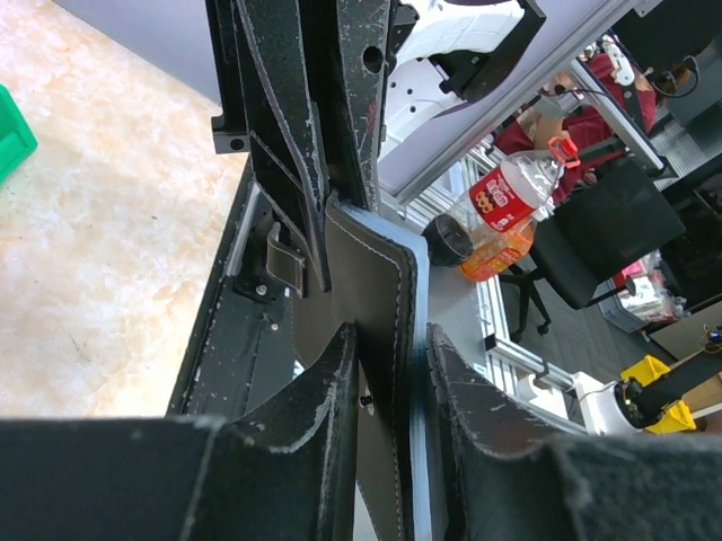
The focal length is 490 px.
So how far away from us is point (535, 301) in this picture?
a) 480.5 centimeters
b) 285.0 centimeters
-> b)
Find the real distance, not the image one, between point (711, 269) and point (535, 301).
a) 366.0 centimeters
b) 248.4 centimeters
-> b)
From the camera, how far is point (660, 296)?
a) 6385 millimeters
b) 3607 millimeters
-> b)
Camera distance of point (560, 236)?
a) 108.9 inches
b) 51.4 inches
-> a)
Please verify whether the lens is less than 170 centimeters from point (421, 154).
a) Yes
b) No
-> a)
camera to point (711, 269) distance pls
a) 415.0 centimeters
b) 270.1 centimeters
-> a)
